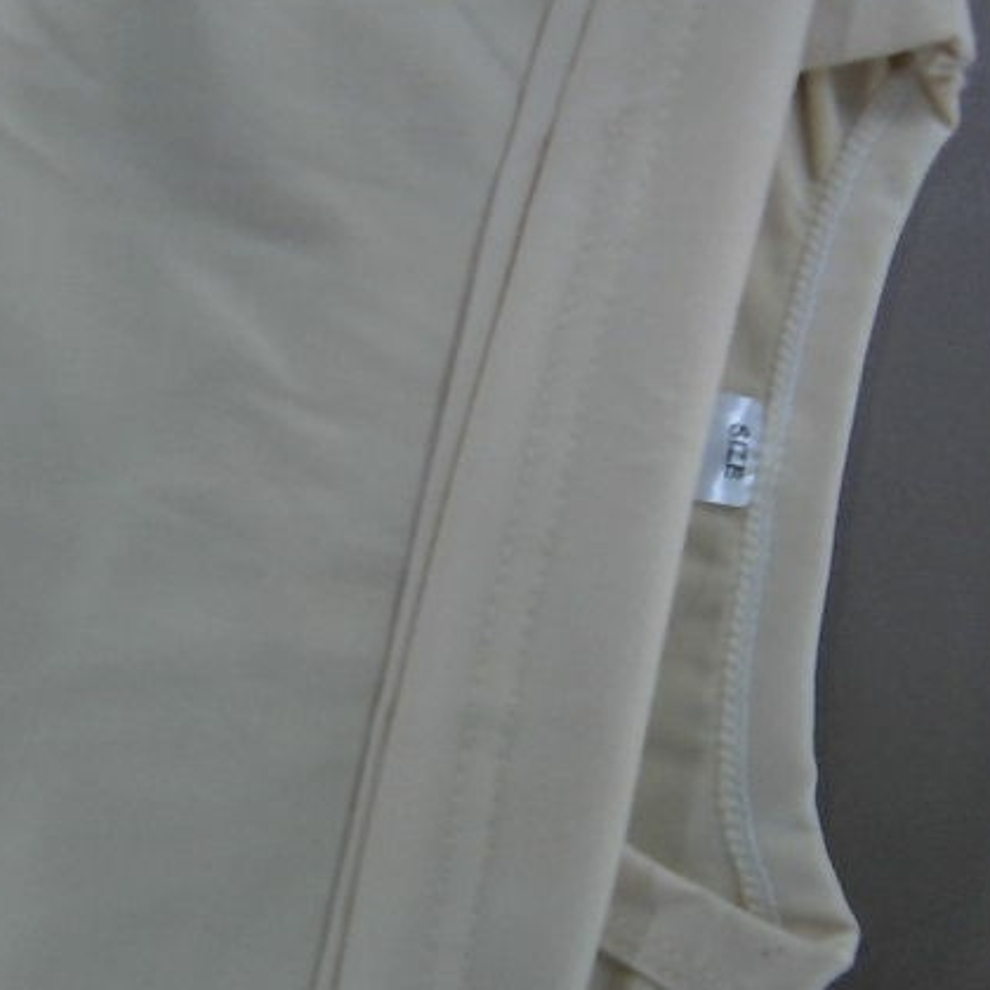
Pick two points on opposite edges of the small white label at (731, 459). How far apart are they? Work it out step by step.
True span ≈ 2.0 cm
Edge pixels: (722, 505), (745, 397)
Apparent span = √((745 − 722)² + (505 − 397)²) = 110 px
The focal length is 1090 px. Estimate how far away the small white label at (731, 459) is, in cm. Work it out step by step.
Distance = focal length × true span ÷ apparent span = 1090 × 2.0 ÷ 110 = 19.8 cm
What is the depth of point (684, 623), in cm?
19.3
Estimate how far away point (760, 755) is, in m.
0.189
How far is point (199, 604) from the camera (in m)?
0.184
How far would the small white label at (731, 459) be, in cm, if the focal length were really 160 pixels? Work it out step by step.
Distance = focal length × true span ÷ apparent span = 160 × 2.0 ÷ 110 = 2.9 cm
